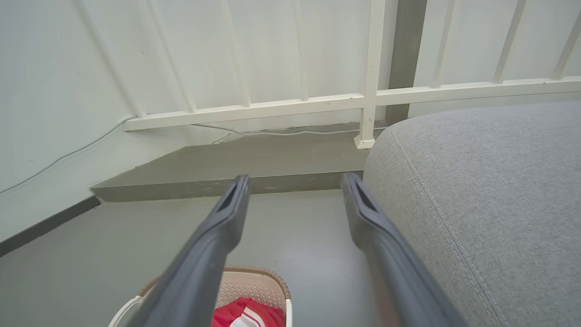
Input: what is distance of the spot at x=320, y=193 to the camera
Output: 76 centimetres from the camera.
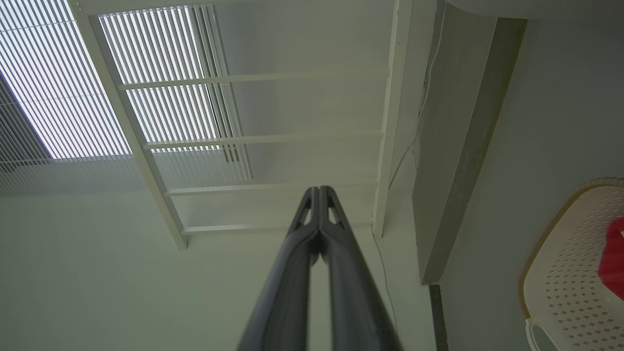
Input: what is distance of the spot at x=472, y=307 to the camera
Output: 71 centimetres from the camera.
